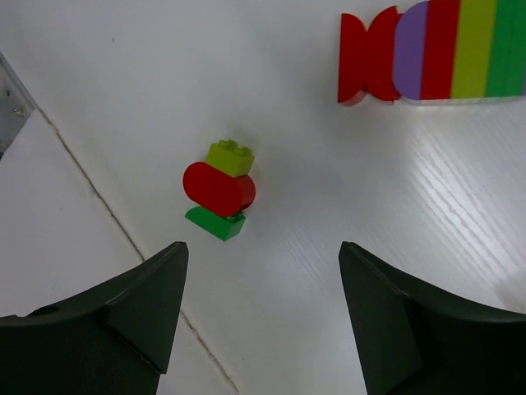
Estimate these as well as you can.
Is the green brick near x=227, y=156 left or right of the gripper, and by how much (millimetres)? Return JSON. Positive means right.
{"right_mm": -32}
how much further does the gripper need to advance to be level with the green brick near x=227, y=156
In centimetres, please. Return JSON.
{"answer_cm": 13.5}
